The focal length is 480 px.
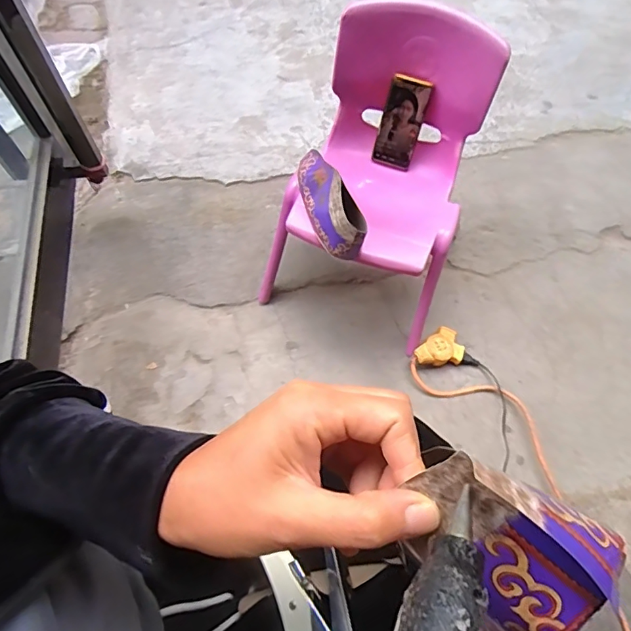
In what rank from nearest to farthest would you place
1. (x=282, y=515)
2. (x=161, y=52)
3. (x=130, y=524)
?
(x=282, y=515)
(x=130, y=524)
(x=161, y=52)

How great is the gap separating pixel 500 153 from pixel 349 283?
0.543m

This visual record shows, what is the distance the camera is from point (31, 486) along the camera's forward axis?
0.247 meters

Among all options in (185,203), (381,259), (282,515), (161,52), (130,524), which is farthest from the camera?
(161,52)

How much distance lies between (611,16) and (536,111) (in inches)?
16.77

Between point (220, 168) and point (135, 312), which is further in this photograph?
point (220, 168)

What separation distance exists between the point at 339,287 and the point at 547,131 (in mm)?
711

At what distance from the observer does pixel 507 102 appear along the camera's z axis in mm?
1255

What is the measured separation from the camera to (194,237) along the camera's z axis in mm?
1106

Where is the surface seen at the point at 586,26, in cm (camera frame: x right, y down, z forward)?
(77.1, -82.1, 132.4)

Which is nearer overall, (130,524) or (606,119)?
(130,524)

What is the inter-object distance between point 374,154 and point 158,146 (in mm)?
608

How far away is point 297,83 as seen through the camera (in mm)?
1274

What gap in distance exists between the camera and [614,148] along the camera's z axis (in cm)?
119.0

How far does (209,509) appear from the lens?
0.677 feet

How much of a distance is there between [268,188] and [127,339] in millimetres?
471

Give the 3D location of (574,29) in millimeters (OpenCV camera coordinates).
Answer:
(734, -811, 1323)

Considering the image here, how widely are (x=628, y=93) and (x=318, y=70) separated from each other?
0.829 m

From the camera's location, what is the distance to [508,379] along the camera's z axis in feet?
3.100

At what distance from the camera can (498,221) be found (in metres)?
1.133

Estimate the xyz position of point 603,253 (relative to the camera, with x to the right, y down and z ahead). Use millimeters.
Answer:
(654, -141, 1075)

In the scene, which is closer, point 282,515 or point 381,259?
point 282,515

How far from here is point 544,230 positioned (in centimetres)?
111.3
